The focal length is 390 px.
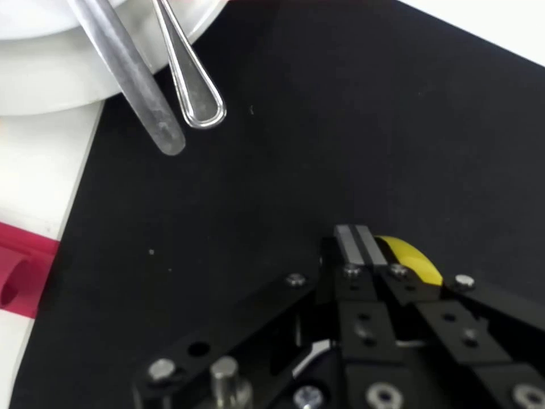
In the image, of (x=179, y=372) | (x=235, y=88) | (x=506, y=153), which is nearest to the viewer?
(x=179, y=372)

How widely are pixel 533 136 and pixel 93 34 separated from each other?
9.53 inches

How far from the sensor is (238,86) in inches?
8.05

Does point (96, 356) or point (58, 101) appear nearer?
point (58, 101)

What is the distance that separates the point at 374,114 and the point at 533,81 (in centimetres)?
9.9

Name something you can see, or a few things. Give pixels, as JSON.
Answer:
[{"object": "mug", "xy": [413, 260]}]

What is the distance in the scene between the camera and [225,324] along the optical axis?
100 mm

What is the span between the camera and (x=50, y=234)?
0.661 feet

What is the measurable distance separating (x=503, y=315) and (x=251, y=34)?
17.1 centimetres

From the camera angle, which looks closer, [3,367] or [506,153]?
[3,367]

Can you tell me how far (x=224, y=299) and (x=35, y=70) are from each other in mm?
143

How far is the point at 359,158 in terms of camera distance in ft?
0.712

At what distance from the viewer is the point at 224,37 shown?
201mm

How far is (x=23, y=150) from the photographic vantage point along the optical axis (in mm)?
197

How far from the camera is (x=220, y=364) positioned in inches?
3.38

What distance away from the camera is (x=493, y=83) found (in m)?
0.223

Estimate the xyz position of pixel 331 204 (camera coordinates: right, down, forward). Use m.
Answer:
(0.033, 0.000, 0.217)

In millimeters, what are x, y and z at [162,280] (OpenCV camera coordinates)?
(-59, 41, 209)
